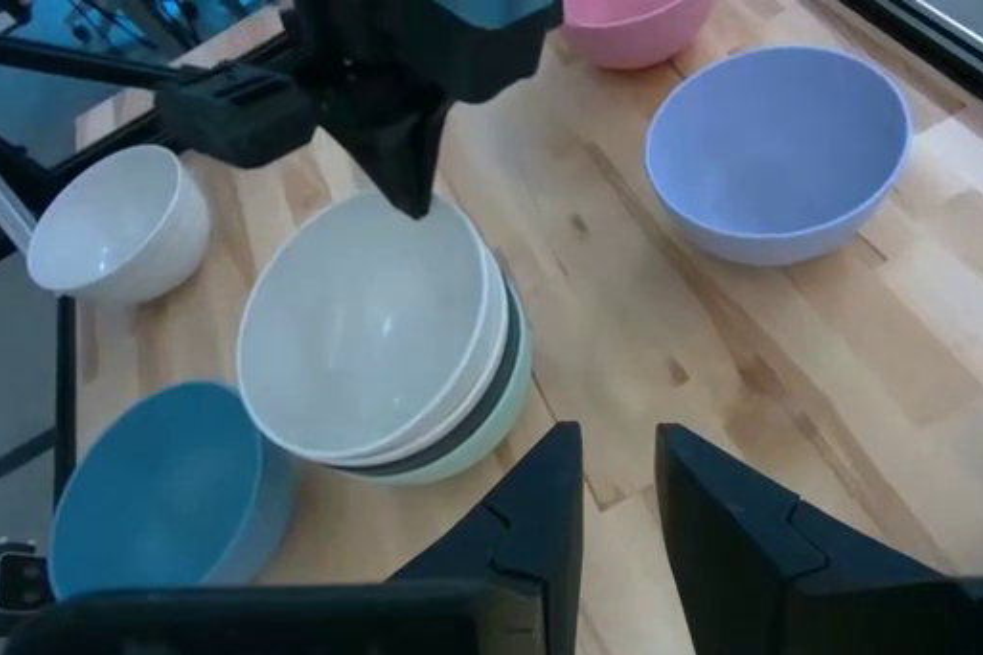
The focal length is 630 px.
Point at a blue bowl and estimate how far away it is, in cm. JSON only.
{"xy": [175, 510], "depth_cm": 42.6}
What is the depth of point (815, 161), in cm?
41.0
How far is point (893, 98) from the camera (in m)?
0.35
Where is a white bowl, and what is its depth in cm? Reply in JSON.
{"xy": [370, 307], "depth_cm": 37.4}
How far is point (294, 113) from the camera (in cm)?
22.4
